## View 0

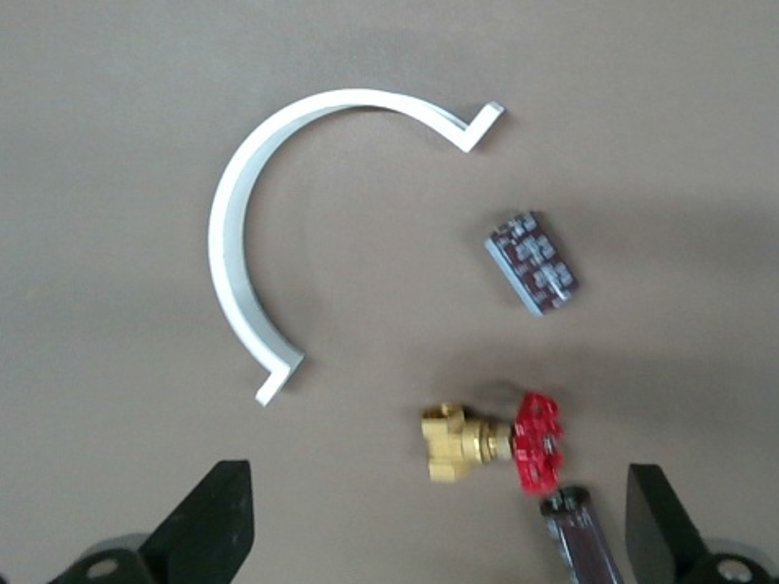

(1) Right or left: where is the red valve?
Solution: right
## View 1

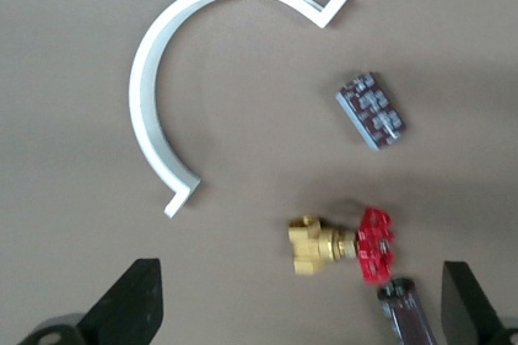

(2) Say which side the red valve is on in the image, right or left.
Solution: right
